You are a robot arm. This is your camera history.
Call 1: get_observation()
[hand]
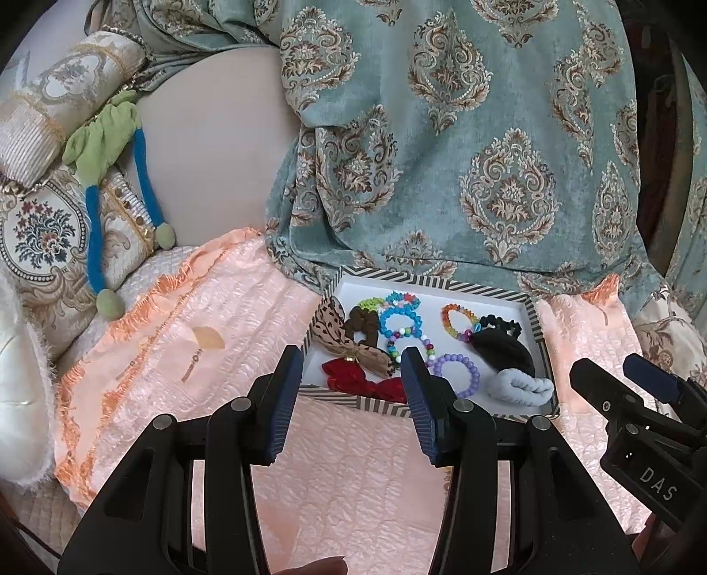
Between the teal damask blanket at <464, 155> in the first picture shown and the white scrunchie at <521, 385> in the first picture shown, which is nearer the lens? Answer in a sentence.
From the camera's viewpoint, the closer of the white scrunchie at <521, 385> in the first picture shown and the teal damask blanket at <464, 155> in the first picture shown is the white scrunchie.

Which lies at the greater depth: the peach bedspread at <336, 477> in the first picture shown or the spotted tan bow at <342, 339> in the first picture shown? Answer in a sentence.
Comparing how far the peach bedspread at <336, 477> in the first picture shown and the spotted tan bow at <342, 339> in the first picture shown are from the camera, the farther is the spotted tan bow.

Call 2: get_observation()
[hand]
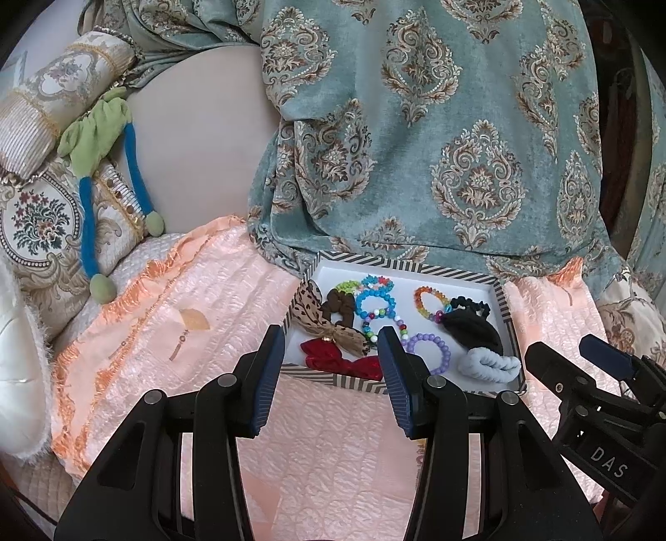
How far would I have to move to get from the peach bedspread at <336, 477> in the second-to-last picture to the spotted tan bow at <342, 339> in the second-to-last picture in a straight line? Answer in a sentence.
The actual distance between the peach bedspread at <336, 477> in the second-to-last picture and the spotted tan bow at <342, 339> in the second-to-last picture is close to 6.8 inches.

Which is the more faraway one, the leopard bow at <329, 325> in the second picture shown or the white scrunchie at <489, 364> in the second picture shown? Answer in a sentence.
For the leopard bow at <329, 325> in the second picture shown versus the white scrunchie at <489, 364> in the second picture shown, the deeper object is the leopard bow.

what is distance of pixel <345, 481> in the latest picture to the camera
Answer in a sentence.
The range from the camera to pixel <345, 481> in the latest picture is 7.7 inches.

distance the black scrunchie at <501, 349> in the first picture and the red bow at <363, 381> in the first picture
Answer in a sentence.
A string stretched from the black scrunchie at <501, 349> in the first picture to the red bow at <363, 381> in the first picture would measure 7.2 inches.

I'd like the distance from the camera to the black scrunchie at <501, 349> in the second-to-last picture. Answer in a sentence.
From the lens, the black scrunchie at <501, 349> in the second-to-last picture is about 12.1 inches away.

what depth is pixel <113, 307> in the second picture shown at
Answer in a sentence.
Pixel <113, 307> in the second picture shown lies at roughly 14.2 inches from the camera.

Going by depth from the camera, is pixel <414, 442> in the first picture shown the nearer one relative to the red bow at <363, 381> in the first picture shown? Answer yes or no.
Yes

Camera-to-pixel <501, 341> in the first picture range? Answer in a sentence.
From where the picture was taken, pixel <501, 341> in the first picture is about 12.5 inches away.

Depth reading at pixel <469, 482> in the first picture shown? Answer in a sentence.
Pixel <469, 482> in the first picture shown sits 1.9 inches from the camera.

